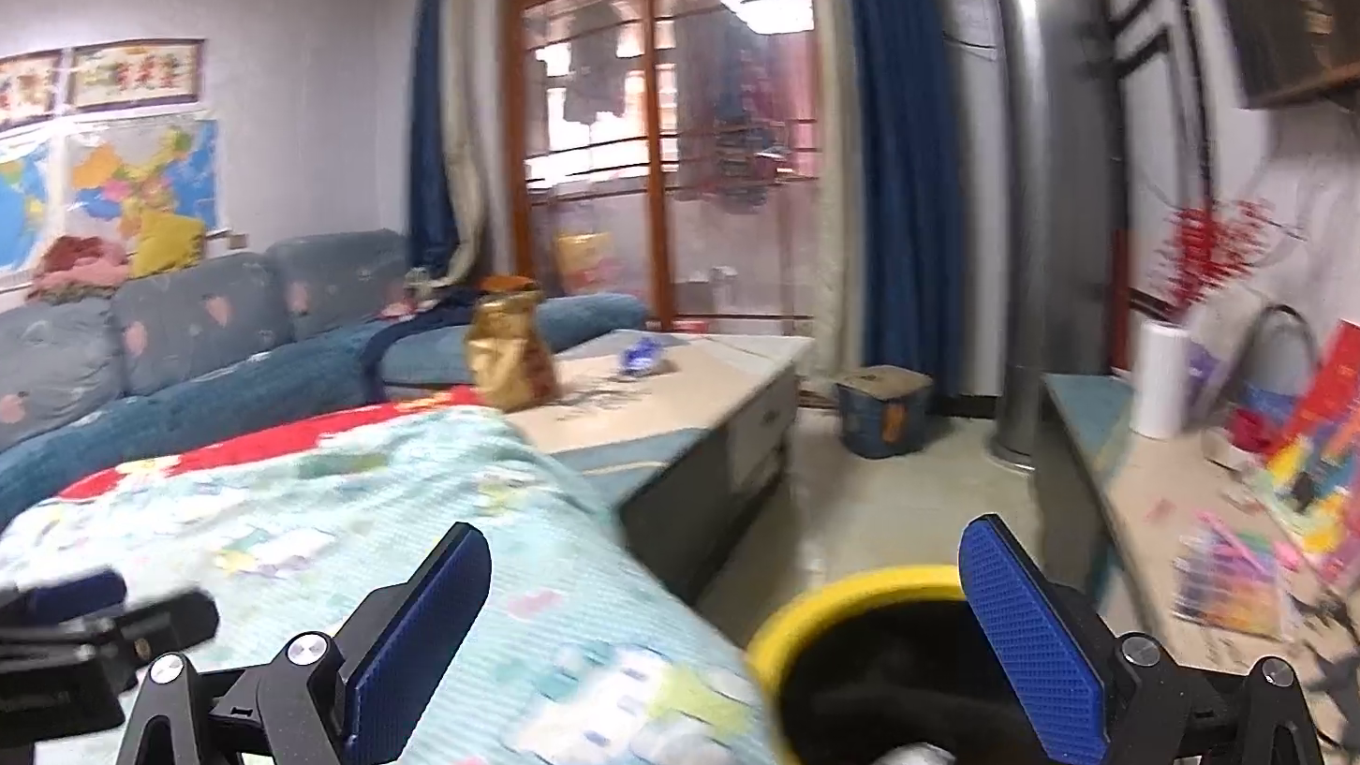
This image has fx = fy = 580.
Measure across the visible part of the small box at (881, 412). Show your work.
Real span ≈ 32.1 cm
Edges: (838, 416), (930, 408)
Span in pixels = √((930 − 838)² + (416 − 408)²) = 92 px
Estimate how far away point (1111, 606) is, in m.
0.562
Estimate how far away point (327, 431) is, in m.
0.667
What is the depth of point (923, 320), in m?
2.022
